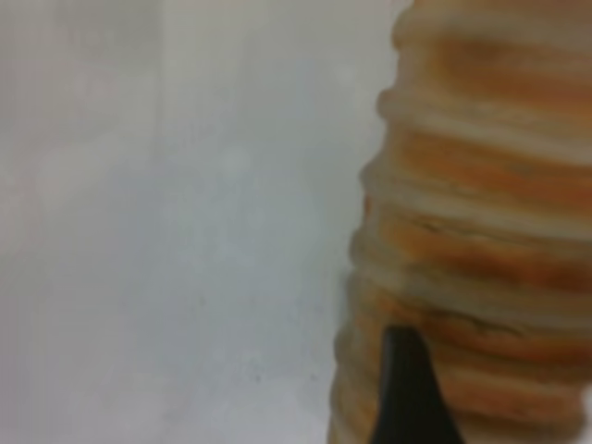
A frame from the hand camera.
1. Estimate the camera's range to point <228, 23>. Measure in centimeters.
About 17.4cm from the camera.
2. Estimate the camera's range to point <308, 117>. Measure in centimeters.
About 17.3cm from the camera.
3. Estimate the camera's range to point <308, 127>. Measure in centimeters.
About 17.3cm from the camera.
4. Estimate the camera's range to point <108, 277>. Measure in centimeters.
About 20.2cm from the camera.
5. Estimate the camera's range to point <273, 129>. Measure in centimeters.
About 17.6cm from the camera.
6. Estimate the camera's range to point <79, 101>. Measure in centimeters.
About 19.3cm from the camera.
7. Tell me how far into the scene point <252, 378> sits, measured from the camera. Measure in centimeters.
About 19.4cm.
